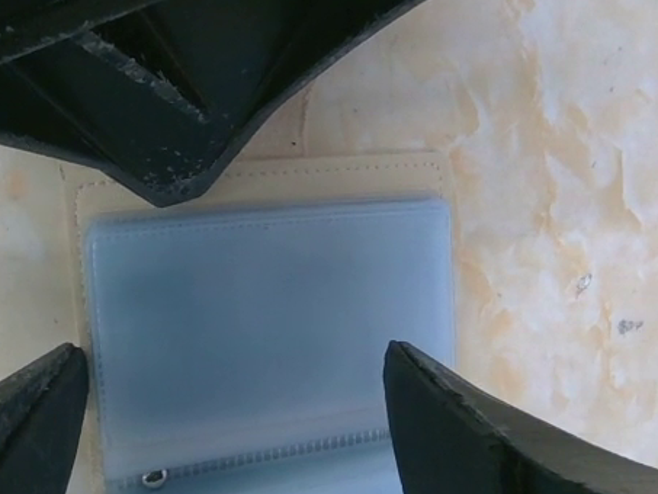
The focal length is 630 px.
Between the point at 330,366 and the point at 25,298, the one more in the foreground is the point at 25,298.
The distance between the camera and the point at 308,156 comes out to 16.6 cm.
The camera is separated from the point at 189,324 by 15.7 cm.
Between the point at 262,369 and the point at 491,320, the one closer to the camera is the point at 262,369.
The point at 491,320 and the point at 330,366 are 5.4 cm apart.
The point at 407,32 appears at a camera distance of 17.3 cm.
